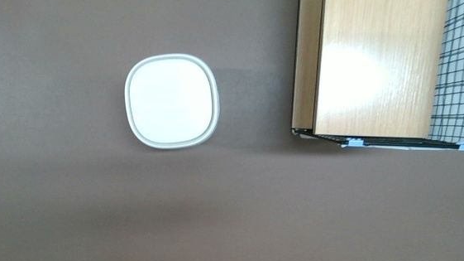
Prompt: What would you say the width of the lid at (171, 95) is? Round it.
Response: 13 centimeters

